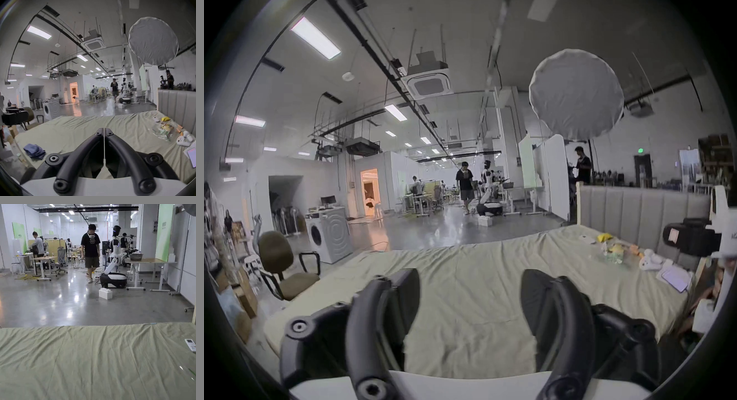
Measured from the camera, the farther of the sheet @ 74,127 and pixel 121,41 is pixel 121,41.
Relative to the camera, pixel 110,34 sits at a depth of 3.24 metres.
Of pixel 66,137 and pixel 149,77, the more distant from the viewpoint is pixel 149,77.
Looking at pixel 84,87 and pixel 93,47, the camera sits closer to pixel 93,47.
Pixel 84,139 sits 0.59 metres from the camera.
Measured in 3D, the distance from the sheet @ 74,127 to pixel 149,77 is 3.69 metres.
